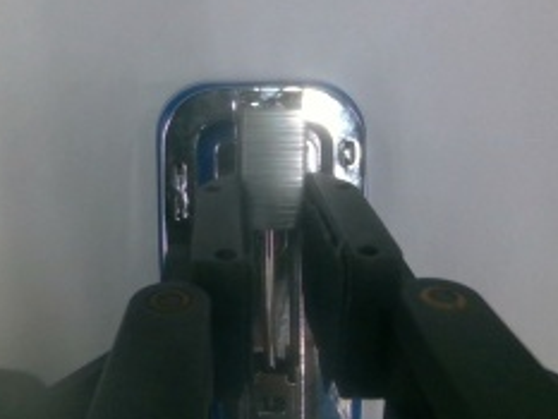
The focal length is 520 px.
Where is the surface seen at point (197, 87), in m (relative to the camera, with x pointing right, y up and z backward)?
(-0.023, 0.034, -0.143)

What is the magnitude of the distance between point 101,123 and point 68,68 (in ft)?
0.061

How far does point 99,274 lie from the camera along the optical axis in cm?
14.6

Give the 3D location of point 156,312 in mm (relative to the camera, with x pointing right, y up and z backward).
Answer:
(-16, -13, -67)

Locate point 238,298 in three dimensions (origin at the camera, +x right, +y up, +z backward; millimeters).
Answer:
(-6, -12, -74)

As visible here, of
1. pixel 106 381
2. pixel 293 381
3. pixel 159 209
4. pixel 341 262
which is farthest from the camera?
pixel 159 209

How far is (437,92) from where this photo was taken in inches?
6.00

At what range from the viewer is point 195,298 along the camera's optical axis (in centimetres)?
7.0

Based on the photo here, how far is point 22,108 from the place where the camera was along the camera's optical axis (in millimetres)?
142

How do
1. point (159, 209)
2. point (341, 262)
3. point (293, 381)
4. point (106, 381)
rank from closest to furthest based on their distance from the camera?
1. point (106, 381)
2. point (341, 262)
3. point (293, 381)
4. point (159, 209)

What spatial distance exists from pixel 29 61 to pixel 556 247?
0.527 feet

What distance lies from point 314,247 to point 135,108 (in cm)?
8.1

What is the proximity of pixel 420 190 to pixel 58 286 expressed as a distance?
0.352ft

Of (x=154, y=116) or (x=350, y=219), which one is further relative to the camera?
(x=154, y=116)

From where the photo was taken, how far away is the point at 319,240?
0.088 metres

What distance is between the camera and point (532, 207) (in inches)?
6.16

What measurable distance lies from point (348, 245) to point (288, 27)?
0.296ft

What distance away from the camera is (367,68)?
15.0cm

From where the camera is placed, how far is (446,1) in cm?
15.1

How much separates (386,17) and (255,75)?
0.041 metres

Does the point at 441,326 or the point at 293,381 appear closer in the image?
the point at 441,326

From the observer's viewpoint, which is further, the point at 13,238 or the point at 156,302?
the point at 13,238

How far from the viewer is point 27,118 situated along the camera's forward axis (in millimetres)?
142
